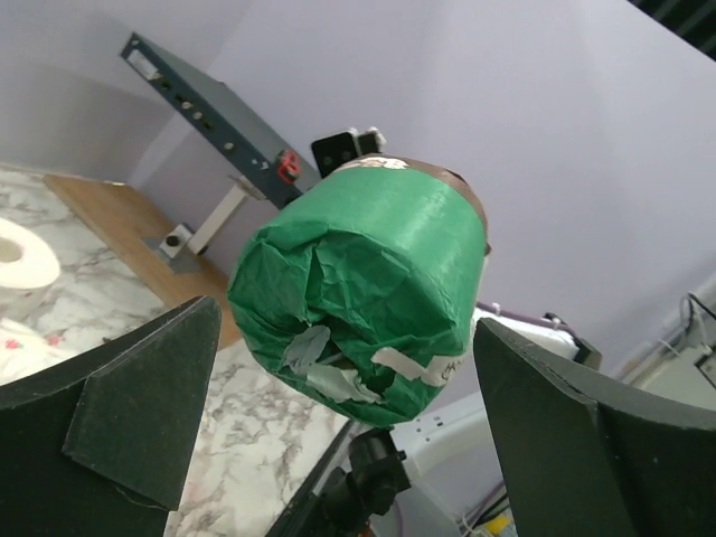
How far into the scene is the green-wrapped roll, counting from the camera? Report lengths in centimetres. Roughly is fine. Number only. 17
